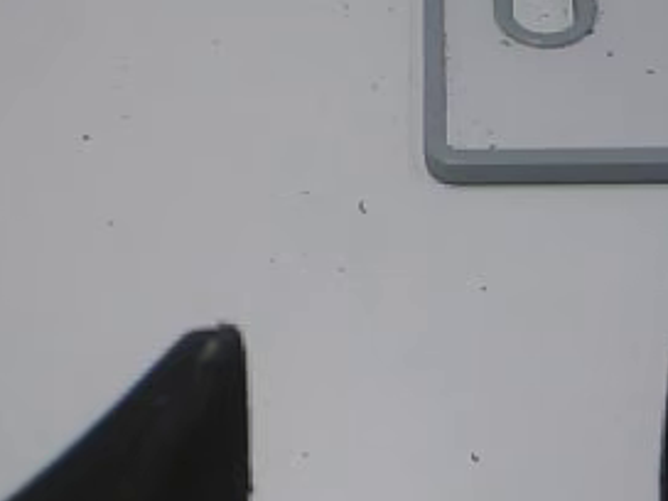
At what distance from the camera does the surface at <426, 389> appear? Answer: approx. 14.9 in
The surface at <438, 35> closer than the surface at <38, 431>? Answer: no
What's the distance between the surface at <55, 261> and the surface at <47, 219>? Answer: approx. 0.7 in
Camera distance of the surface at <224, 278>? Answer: approx. 16.0 in
